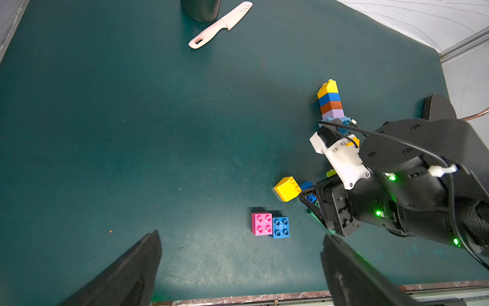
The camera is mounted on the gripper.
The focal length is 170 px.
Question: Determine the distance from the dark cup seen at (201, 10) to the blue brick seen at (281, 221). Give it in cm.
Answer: roughly 40.2 cm

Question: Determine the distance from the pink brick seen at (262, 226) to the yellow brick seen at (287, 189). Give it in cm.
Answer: roughly 7.6 cm

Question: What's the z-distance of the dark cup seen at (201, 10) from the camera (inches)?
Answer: roughly 12.9 in

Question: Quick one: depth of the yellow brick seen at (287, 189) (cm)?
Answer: roughly 31.1 cm

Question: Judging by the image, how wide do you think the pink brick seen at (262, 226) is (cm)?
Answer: roughly 3.6 cm

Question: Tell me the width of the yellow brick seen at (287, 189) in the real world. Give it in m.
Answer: roughly 0.038 m

